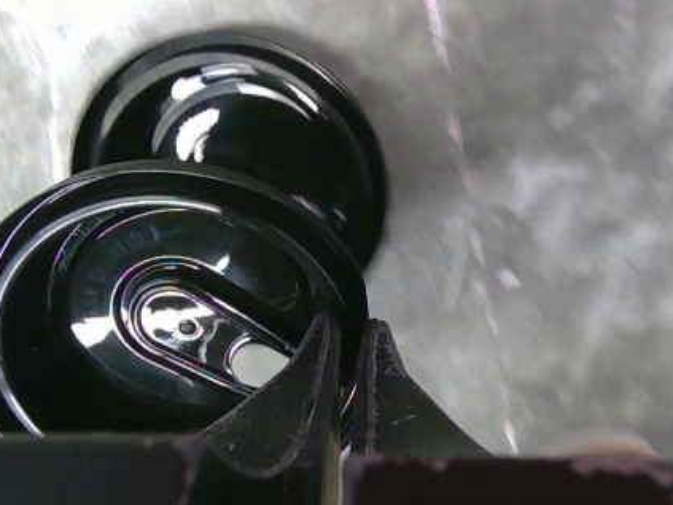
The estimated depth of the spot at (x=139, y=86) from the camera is 17.6cm.
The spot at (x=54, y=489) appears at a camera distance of 3.3cm.
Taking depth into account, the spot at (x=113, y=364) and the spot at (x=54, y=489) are 13.3cm apart.
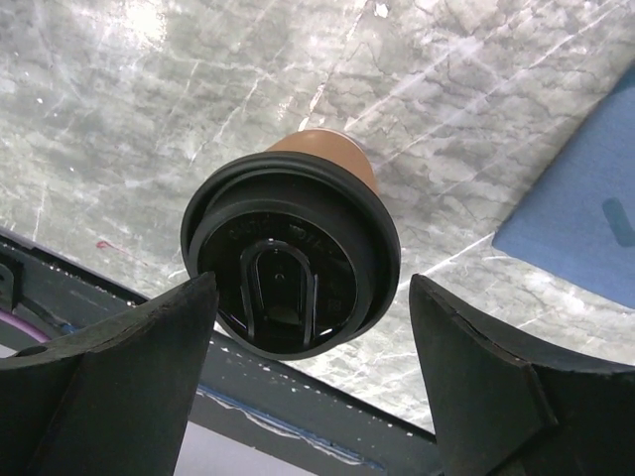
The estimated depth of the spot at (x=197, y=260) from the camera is 14.6cm.
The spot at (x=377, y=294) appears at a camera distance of 14.8cm.
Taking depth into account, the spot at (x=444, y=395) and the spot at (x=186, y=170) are 20.4cm apart.
